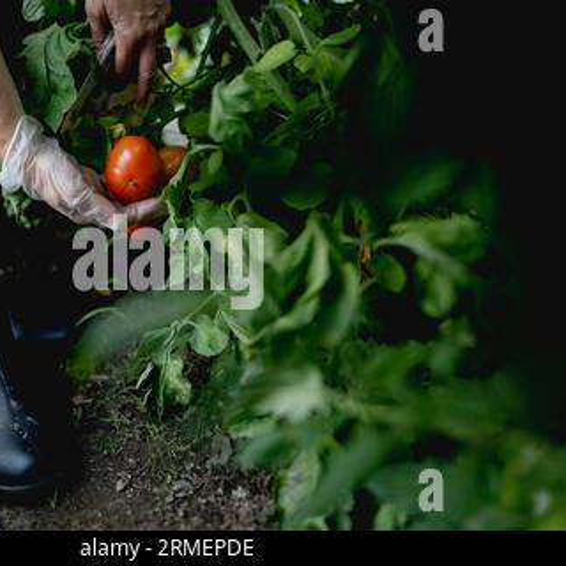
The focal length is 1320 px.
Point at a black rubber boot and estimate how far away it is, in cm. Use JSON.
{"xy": [9, 395], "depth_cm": 146.4}
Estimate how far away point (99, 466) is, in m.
1.462
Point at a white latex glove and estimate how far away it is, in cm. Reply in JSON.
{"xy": [64, 181], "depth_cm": 145.5}
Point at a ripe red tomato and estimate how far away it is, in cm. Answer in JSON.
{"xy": [133, 170], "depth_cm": 149.9}
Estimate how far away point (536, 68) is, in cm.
125.2
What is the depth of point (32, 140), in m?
1.442
